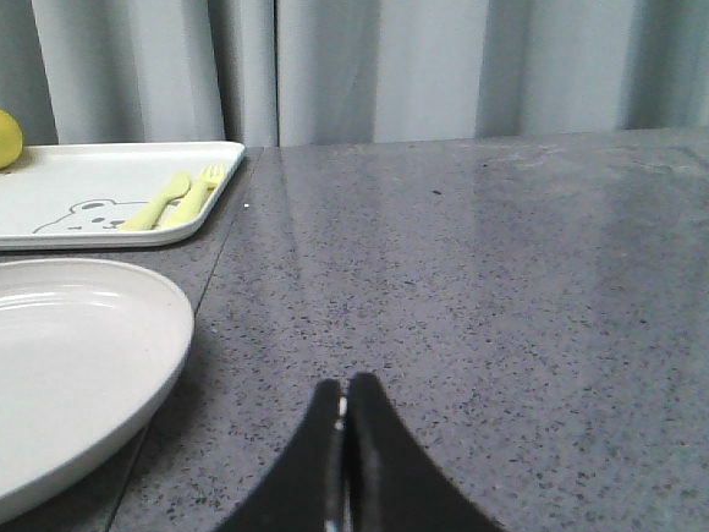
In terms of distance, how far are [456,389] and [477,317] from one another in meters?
0.07

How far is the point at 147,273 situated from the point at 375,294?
128 millimetres

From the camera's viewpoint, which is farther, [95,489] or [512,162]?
[512,162]

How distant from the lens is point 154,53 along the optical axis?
0.65 metres

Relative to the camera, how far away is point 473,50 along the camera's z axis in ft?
2.18

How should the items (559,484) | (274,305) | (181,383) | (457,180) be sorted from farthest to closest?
(457,180), (274,305), (181,383), (559,484)

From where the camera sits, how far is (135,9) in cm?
63.3

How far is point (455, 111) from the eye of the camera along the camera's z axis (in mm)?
698

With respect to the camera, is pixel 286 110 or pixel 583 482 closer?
pixel 583 482

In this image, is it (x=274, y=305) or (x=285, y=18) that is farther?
(x=285, y=18)

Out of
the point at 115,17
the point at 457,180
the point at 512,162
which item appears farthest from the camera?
the point at 115,17

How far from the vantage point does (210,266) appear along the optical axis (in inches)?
15.50

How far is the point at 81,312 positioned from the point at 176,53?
401 mm

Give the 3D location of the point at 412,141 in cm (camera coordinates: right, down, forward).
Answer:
(6.6, -14.2, 68.5)

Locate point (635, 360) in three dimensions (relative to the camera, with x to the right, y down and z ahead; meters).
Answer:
(0.131, 0.044, 0.286)

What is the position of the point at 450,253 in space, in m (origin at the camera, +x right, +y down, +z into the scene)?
(0.064, -0.008, 0.402)

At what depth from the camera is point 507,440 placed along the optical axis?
0.24 metres

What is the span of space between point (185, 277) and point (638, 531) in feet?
0.92

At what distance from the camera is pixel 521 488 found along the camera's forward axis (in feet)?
0.71

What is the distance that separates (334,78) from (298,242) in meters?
0.32

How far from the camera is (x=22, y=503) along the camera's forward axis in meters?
0.19

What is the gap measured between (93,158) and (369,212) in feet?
1.11

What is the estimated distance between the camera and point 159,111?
0.68 metres
